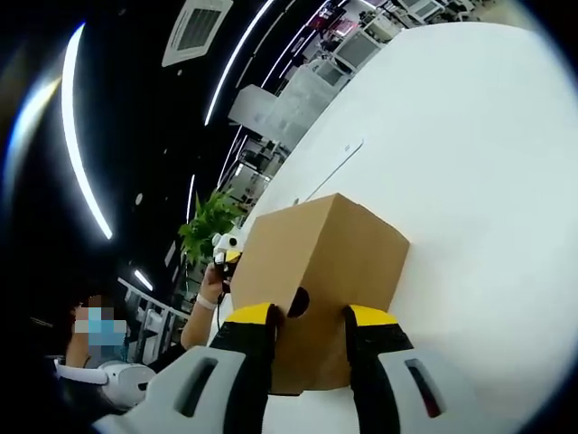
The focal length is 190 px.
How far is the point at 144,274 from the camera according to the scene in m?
2.951

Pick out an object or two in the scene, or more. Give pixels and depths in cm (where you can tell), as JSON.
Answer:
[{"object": "green plant", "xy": [207, 225], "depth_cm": 71.6}, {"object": "person", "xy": [99, 363]}, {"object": "white table", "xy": [488, 182]}]

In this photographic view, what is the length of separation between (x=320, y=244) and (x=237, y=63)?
5.382m

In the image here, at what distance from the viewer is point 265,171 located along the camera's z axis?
518.2 centimetres

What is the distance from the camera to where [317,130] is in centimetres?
70.9

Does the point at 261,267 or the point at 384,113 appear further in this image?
the point at 384,113

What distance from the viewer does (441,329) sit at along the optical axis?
0.299 ft

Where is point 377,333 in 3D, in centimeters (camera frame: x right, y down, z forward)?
(3.6, 5.4, 7.4)

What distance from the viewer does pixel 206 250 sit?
2.319 ft

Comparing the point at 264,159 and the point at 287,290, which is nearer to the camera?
the point at 287,290

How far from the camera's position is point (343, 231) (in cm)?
12.0

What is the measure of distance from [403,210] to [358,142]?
0.212 meters

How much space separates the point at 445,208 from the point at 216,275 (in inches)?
19.22

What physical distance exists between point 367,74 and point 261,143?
5111mm

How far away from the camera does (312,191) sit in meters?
0.442

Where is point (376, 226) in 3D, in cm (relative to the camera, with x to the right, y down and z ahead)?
(5.3, 0.5, 13.0)

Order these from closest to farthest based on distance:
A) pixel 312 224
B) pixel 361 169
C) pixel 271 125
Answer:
pixel 312 224 < pixel 361 169 < pixel 271 125

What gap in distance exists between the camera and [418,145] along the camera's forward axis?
19.0 cm
